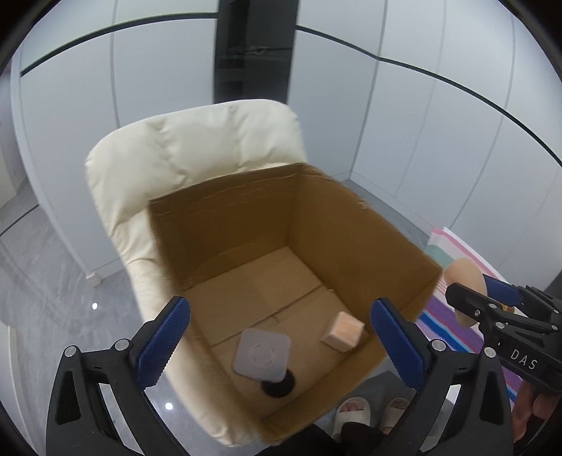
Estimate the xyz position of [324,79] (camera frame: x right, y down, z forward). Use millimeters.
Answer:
(239, -836, 906)

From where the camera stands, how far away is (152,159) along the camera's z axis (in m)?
0.34

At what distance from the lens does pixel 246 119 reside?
0.45 m

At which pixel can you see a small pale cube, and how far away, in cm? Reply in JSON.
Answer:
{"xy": [343, 332], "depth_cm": 32.5}

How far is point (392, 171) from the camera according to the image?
133.2 cm

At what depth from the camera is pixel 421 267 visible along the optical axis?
0.24 meters

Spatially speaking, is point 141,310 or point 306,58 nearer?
point 141,310

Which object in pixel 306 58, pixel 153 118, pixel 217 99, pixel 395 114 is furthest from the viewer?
pixel 395 114

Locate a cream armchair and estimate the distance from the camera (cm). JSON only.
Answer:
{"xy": [183, 154], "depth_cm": 38.7}

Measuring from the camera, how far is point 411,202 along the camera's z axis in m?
1.30

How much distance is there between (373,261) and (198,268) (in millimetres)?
315

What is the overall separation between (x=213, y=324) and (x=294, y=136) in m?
0.46

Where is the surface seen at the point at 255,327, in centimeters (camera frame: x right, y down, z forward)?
(-4.3, 16.2, 36.0)

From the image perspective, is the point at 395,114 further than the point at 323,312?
Yes

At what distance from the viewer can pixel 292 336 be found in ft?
1.16

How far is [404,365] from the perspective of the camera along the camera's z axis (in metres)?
0.06

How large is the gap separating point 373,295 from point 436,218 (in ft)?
4.11

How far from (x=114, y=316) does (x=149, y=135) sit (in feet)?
2.64

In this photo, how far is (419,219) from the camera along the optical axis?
1.29m

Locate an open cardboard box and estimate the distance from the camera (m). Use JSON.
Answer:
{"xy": [351, 225], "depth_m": 0.331}
